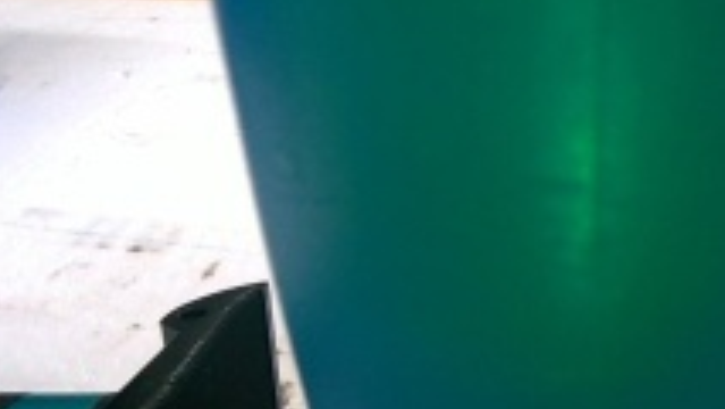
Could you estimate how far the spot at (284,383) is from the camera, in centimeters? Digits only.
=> 19.5
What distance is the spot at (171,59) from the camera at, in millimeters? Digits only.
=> 387
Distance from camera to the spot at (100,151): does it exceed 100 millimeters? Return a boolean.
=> true
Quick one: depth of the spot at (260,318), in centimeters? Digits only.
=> 10.2
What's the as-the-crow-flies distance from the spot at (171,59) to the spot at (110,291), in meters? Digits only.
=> 0.176
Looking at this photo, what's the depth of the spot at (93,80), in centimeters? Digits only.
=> 37.9
